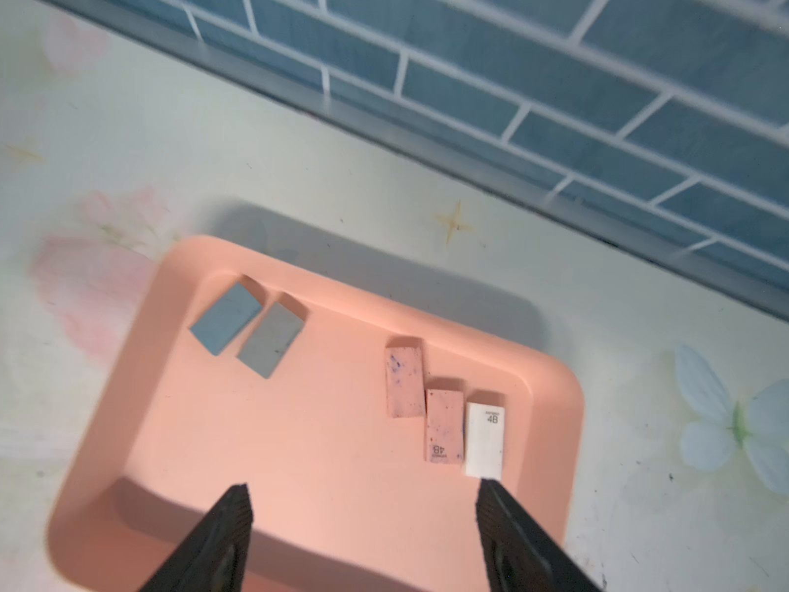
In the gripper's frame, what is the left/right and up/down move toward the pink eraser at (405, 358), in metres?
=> right by 0.036, down by 0.054
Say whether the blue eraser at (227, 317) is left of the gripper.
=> Yep
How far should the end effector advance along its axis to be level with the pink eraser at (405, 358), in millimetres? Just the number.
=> 139
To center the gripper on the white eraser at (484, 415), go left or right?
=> right
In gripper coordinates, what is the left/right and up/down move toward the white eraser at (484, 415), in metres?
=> right by 0.093, down by 0.088
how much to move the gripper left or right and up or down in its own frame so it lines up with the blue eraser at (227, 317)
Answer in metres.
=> left by 0.092, down by 0.026
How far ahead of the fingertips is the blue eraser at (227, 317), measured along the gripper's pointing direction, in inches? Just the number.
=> 5.8
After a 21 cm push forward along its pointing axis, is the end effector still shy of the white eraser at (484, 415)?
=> Nope
